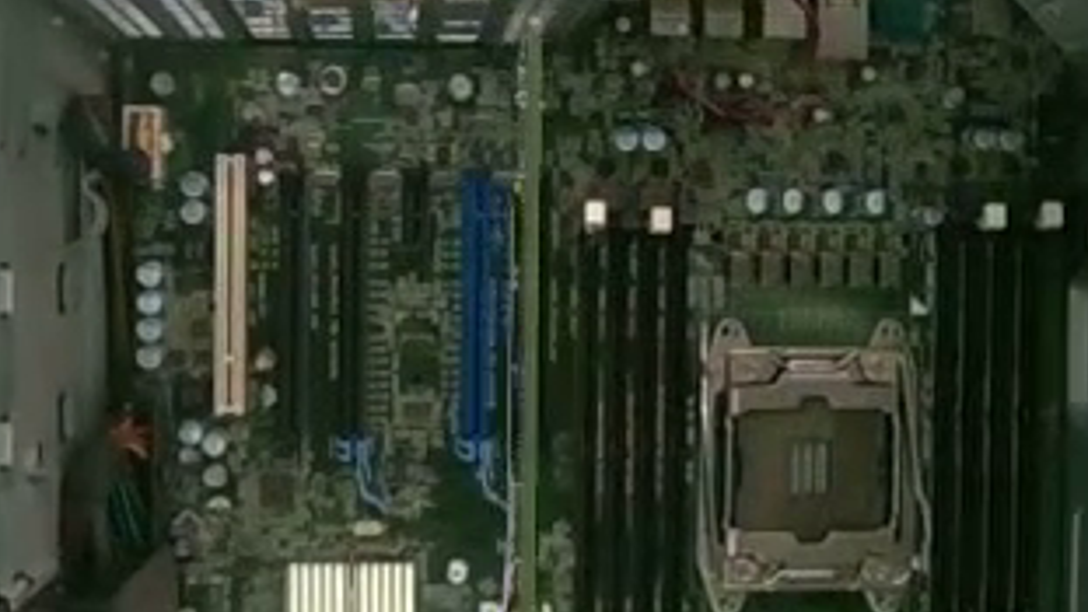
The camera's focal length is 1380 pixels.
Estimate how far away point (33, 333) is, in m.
0.37
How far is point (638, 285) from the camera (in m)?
0.47
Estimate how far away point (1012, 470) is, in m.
0.48
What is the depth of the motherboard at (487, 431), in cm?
47.1
